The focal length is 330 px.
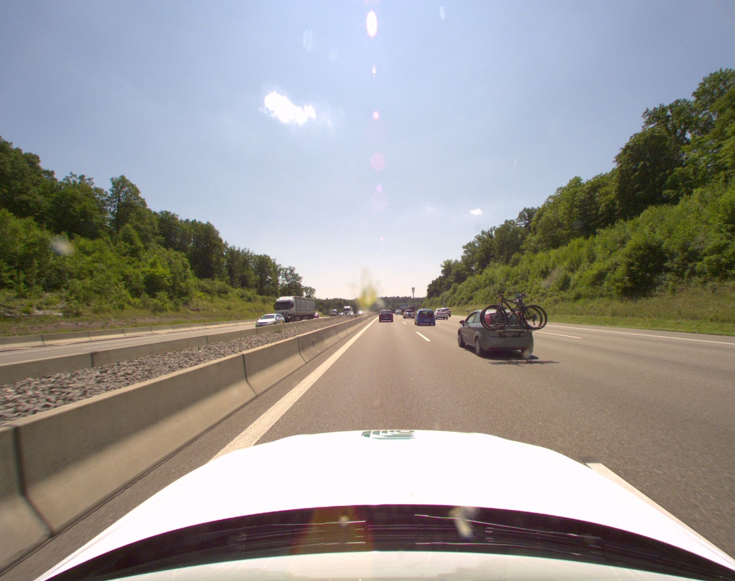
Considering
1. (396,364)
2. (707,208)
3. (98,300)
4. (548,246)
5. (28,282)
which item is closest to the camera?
(396,364)

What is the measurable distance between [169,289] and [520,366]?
56078 millimetres

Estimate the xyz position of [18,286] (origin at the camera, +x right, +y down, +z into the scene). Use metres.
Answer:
(-31.58, -0.22, 31.31)

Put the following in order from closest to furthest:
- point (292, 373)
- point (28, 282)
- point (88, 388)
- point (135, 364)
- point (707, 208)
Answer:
1. point (88, 388)
2. point (135, 364)
3. point (292, 373)
4. point (707, 208)
5. point (28, 282)

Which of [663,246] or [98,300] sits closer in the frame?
[663,246]

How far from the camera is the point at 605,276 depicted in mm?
32508

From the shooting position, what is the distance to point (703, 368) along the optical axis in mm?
7020

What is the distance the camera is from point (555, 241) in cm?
6592

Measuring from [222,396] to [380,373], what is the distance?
362cm

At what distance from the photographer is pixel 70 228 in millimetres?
55944

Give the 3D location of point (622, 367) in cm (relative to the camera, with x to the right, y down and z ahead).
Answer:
(615, 183, 748)

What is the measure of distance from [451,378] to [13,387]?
676 centimetres

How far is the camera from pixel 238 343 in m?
9.62

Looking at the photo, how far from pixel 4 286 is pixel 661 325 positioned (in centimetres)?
5410

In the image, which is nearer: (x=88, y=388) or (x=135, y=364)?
(x=88, y=388)

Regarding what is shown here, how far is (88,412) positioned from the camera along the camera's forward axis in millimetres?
2817

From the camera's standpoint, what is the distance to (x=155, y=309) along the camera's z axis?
46.3 m

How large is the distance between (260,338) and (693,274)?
3029cm

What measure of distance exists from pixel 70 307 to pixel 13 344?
41.1 ft

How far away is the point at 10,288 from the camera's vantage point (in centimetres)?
3202

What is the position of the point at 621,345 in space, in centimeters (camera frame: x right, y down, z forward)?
(939, 202, 1150)

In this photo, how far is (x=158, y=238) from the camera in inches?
2771

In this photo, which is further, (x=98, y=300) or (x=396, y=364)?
(x=98, y=300)
